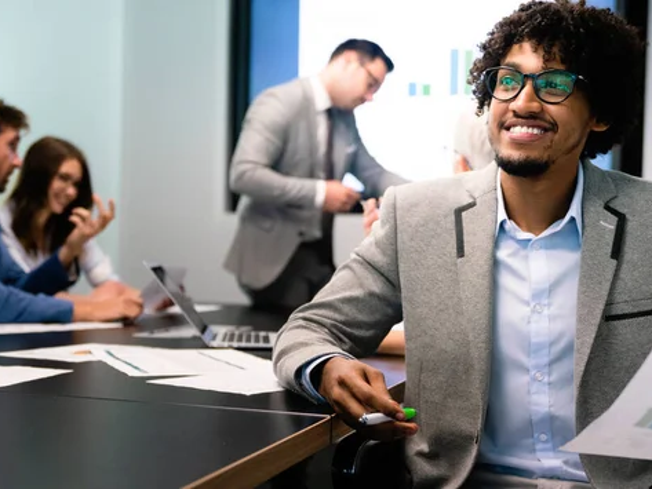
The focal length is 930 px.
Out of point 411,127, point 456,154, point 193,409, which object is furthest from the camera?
point 411,127

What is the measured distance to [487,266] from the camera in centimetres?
160

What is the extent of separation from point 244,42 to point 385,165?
40.9 inches

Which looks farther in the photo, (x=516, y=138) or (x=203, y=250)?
(x=203, y=250)

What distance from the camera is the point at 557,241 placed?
1672mm

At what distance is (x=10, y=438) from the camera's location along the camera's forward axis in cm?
120

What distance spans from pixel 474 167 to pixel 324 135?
122cm

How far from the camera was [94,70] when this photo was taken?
16.9 feet

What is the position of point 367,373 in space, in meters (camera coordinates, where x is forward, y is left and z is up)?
(1.48, -0.07, -0.21)

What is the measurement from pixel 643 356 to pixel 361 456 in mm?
494

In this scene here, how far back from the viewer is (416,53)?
4544 mm

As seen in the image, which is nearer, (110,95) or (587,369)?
(587,369)

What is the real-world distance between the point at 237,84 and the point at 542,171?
3435 millimetres

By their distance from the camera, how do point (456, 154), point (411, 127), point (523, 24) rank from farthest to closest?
point (411, 127) → point (456, 154) → point (523, 24)

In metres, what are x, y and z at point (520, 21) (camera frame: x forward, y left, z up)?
(1.79, -0.37, 0.43)

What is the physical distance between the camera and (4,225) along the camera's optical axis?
11.8ft

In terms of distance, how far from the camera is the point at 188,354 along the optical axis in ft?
6.98

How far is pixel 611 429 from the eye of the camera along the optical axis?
3.84 feet

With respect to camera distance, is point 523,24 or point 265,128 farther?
point 265,128

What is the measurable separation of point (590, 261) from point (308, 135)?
309 centimetres

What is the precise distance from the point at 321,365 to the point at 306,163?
3101mm

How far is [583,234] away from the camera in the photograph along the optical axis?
161cm

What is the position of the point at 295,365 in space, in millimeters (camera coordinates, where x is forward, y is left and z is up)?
(1581, 51, -205)
